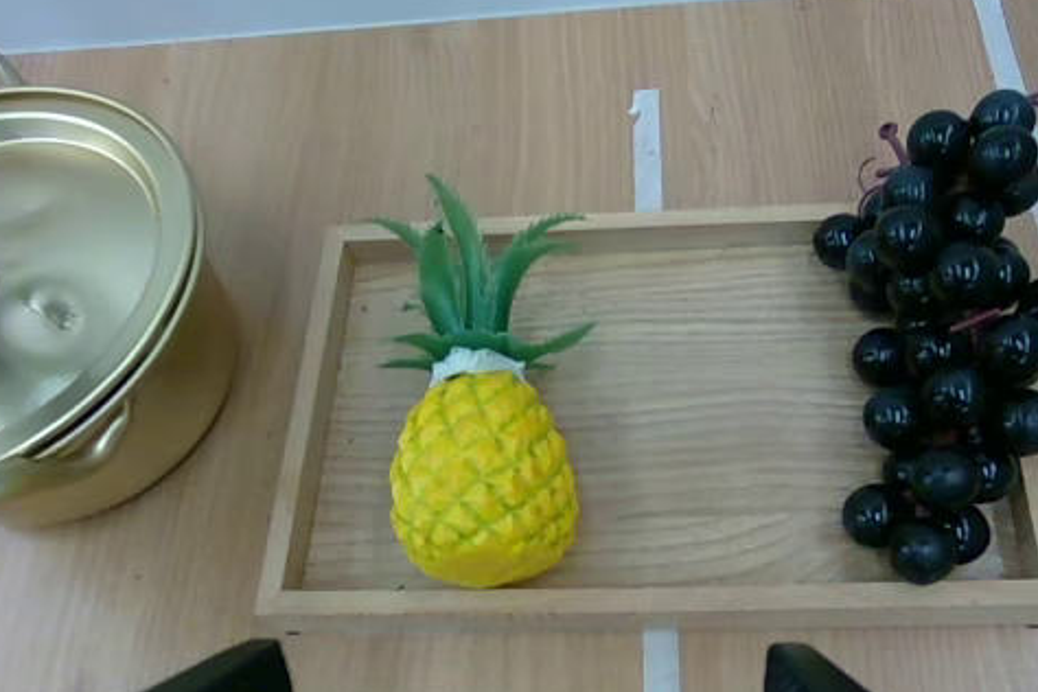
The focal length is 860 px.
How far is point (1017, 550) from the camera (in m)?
0.282
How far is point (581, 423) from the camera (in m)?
0.317
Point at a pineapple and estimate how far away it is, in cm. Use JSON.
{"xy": [482, 474], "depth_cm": 24.8}
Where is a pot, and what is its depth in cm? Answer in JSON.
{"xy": [75, 325], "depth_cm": 27.6}
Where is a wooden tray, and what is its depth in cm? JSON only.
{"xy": [708, 406], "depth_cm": 31.6}
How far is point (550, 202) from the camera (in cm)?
37.2
